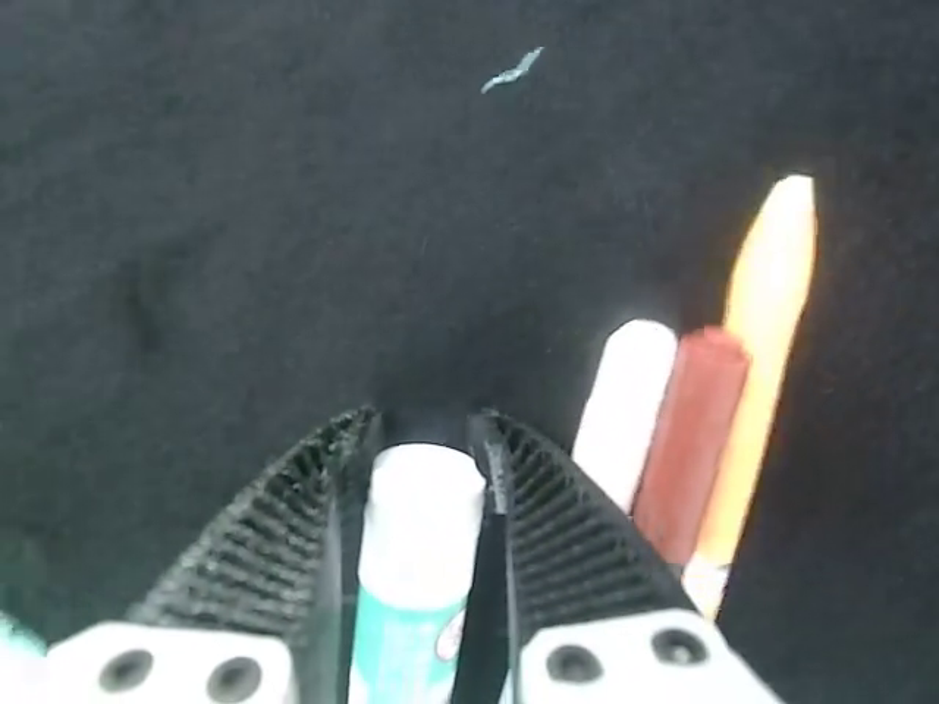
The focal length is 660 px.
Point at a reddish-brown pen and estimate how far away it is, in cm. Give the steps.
Pixel: (690, 442)
Edge pixels: (654, 433), (722, 454)
Size in the image = √((722 - 654)² + (454 - 433)²) = 71 px
Physical size ≈ 1.3 cm
Distance = focal length · physical size / size in the image = 660 · 1.3 / 71 = 12.1 cm
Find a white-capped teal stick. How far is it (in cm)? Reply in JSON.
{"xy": [418, 514], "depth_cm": 12.0}
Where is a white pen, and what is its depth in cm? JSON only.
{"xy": [624, 398], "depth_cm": 12.5}
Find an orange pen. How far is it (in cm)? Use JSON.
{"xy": [763, 280], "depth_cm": 11.9}
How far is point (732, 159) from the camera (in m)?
0.116
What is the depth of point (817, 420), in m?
0.128
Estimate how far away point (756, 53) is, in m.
0.112
